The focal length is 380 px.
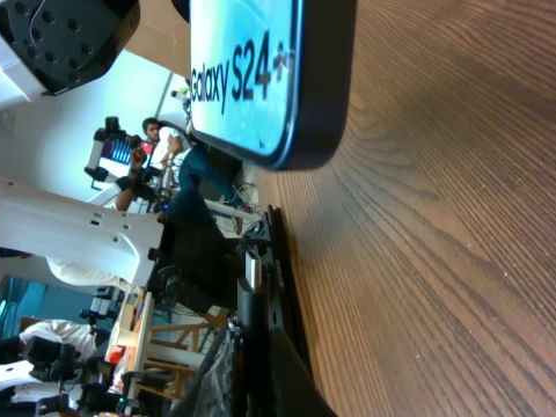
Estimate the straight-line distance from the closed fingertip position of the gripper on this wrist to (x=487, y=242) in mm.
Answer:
206

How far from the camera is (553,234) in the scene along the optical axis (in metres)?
0.212

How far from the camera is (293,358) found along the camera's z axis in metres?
0.073

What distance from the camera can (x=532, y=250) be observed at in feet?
0.719

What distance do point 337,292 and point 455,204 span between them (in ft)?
0.483

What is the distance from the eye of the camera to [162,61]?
85.0 centimetres

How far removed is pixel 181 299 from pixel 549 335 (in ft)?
1.032

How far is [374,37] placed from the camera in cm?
48.4

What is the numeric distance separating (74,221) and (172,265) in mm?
108

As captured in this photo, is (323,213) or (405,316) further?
(323,213)

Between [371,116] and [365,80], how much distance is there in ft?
0.222

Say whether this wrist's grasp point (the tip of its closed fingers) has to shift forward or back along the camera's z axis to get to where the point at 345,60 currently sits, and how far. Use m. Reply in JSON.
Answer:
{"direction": "back", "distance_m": 0.051}

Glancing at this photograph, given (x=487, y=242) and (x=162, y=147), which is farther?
(x=162, y=147)

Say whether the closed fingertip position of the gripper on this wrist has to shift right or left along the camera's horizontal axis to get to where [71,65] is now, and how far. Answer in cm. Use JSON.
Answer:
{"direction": "left", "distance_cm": 12.4}

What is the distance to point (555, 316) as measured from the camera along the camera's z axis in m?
0.198

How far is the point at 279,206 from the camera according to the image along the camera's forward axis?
584 mm

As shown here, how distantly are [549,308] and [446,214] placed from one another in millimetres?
97

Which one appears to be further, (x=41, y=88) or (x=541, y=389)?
(x=41, y=88)

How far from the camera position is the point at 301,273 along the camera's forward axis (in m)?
0.453

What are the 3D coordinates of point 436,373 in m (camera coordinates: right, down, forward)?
(0.103, 0.108, 0.248)

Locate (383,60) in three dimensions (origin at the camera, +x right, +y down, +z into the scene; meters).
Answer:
(0.124, -0.173, 0.443)

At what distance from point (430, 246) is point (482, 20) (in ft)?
0.646

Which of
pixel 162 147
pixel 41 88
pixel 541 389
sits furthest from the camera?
pixel 162 147

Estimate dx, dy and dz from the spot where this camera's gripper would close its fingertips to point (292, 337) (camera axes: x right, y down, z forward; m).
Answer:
(0.019, 0.102, 0.302)

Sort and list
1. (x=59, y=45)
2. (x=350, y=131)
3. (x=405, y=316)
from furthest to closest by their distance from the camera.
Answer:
(x=350, y=131)
(x=405, y=316)
(x=59, y=45)

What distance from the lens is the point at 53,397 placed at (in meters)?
1.421

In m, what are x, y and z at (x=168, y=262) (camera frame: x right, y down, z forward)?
(-0.117, 0.057, 0.396)
